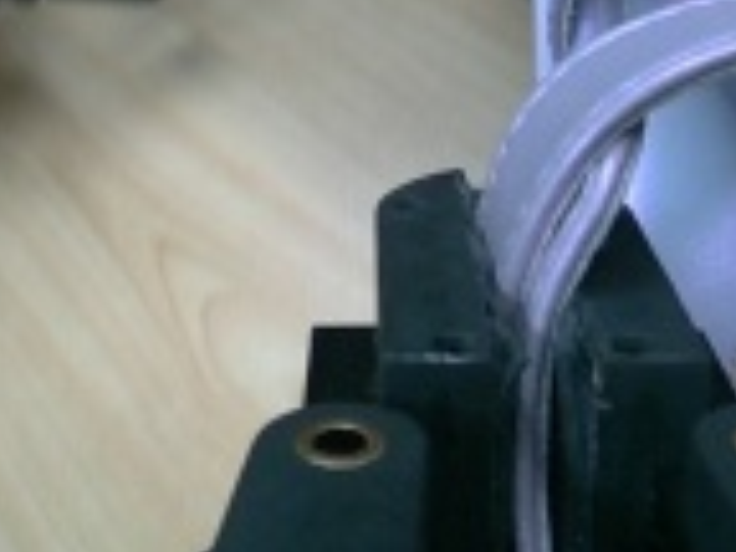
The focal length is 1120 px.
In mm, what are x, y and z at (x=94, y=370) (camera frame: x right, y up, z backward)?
(-71, -24, -294)

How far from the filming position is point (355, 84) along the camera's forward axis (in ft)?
1.070

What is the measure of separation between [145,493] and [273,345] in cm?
4.6

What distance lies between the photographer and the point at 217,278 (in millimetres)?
300

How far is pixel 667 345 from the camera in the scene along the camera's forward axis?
7.9cm

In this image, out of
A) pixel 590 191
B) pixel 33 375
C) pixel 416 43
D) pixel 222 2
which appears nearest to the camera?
pixel 590 191

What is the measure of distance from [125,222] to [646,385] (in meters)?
0.263

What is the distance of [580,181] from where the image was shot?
0.301 ft

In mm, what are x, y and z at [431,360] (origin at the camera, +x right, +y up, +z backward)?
(5, -6, -78)

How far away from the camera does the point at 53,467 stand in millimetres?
281

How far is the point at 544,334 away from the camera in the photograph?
3.52 inches

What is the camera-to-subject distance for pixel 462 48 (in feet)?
1.055

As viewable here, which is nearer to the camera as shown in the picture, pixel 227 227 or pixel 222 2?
pixel 227 227

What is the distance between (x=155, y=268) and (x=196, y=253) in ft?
0.040

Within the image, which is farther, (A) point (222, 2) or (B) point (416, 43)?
(A) point (222, 2)

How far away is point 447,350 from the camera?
80 millimetres

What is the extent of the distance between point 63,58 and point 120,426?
156mm

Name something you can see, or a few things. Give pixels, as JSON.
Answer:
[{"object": "strap", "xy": [575, 140]}]
